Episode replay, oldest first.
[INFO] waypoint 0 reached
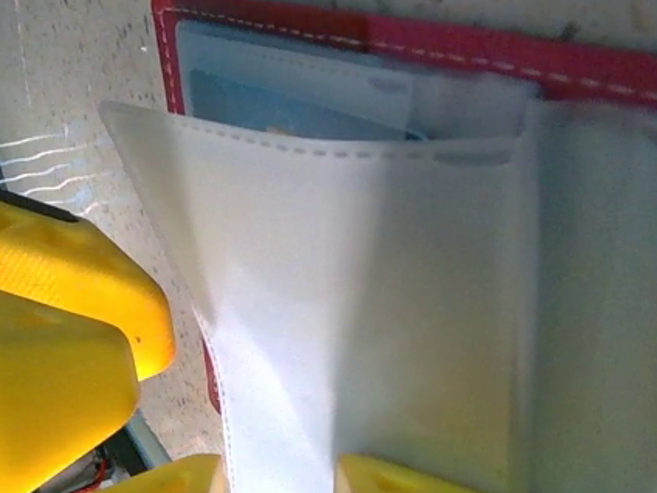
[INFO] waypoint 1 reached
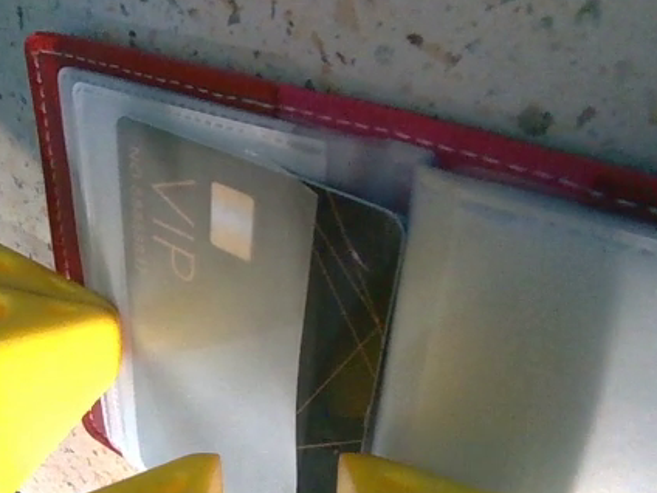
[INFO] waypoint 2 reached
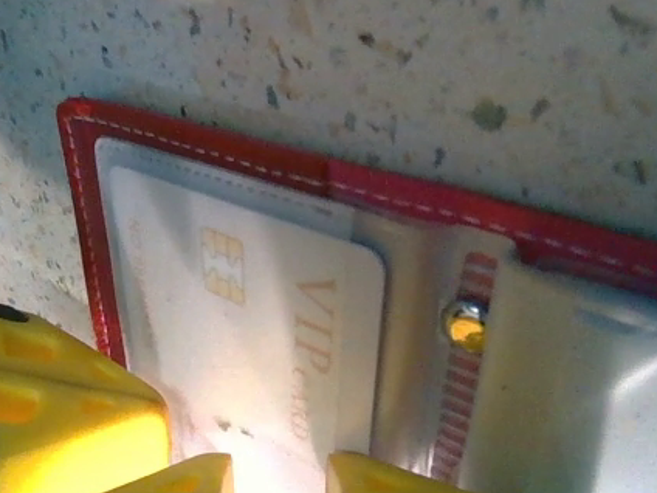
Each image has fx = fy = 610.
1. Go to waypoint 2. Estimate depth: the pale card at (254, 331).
~3.7 inches.
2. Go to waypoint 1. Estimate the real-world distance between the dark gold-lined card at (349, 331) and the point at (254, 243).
~0.8 inches.
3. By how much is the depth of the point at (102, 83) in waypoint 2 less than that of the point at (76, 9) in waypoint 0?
3.1 inches.
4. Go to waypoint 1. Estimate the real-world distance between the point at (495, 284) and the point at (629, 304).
~0.6 inches.
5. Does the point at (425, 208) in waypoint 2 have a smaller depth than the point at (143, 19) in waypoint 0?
Yes.
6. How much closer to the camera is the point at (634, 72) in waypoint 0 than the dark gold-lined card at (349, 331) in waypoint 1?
1.4 inches.
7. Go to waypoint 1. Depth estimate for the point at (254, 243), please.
~3.7 inches.
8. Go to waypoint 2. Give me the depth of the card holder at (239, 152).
~3.5 inches.
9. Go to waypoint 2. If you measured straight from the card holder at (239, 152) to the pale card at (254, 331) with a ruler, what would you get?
~1.1 inches.
